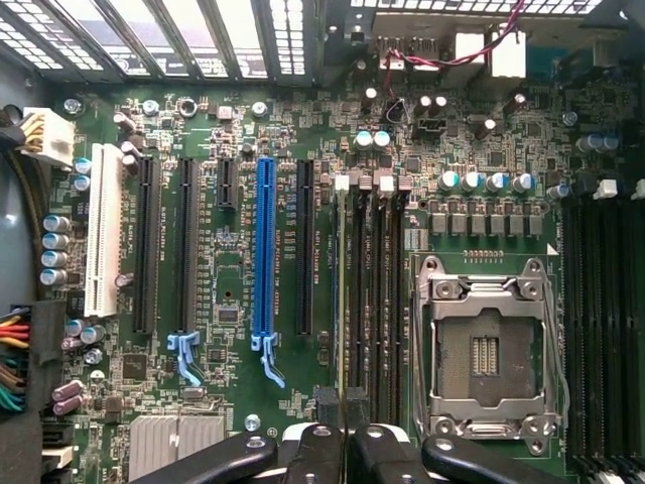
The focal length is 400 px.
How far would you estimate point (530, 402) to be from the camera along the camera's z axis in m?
0.203

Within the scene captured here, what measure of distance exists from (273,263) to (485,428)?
13.8cm

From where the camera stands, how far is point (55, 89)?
8.36 inches

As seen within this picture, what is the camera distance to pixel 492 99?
0.710ft

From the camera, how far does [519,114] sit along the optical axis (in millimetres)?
218

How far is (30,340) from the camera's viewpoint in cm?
18.1

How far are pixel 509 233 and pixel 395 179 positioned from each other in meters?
0.067

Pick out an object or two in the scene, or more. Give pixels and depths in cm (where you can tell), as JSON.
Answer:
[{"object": "ram", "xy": [343, 301]}, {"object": "CPU socket", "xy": [486, 348], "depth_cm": 20.8}]

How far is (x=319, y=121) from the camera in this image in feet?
0.706

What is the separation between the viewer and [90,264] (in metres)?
0.193

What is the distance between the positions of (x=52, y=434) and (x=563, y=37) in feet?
1.061

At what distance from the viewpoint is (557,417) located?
0.204 metres

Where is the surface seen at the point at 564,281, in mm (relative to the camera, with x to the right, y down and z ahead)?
(131, 19, 213)

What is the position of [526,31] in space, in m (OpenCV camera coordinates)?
(0.100, -0.105, 0.191)

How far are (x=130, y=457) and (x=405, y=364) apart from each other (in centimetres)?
14.4
